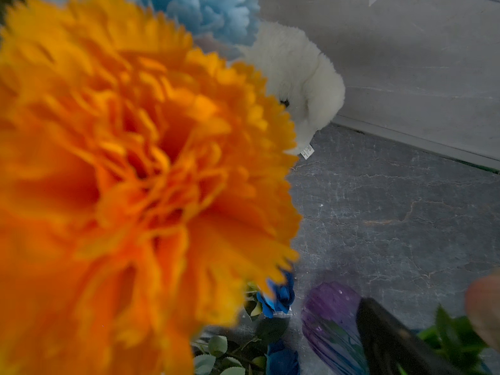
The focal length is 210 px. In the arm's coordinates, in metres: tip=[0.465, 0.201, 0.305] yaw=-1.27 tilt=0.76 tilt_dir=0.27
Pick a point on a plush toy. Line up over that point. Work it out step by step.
Plush toy: at (303, 79)
Spot straight below the gripper: (254, 268)
Error right in the picture ≈ 0.048 m
Error up in the picture ≈ 0.186 m
Picture right, in the arm's axes = (cos(yaw), sin(yaw)) = (cos(-1.27), sin(-1.27)) = (0.296, -0.955)
Picture up, in the arm's axes = (-sin(yaw), cos(yaw)) = (0.955, 0.296)
Move = error right * picture right + error up * picture up = 0.048 * (0.296, -0.955) + 0.186 * (0.955, 0.296) = (0.192, 0.009) m
Goal = tip + move = (0.465, 0.201) + (0.192, 0.009) = (0.657, 0.210) m
Length of the move = sqrt(0.192^2 + 0.009^2) = 0.192 m
Lined up before the move (within 0.02 m)? 0.192 >= 0.02, so no
